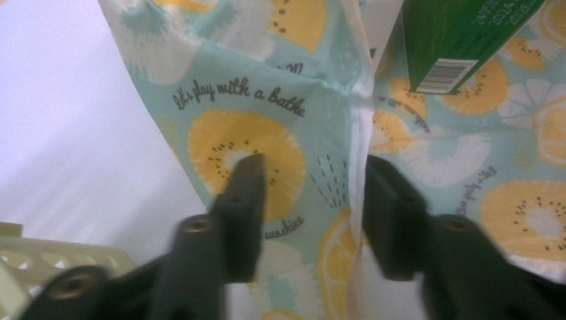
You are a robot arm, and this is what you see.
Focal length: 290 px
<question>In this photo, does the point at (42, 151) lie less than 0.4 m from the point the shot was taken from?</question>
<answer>yes</answer>
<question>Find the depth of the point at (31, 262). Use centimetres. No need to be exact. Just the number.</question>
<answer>8</answer>
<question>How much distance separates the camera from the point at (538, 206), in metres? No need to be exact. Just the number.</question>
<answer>0.15</answer>
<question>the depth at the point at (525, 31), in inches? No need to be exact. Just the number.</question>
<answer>7</answer>
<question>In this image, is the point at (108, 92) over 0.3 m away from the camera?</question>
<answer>no</answer>
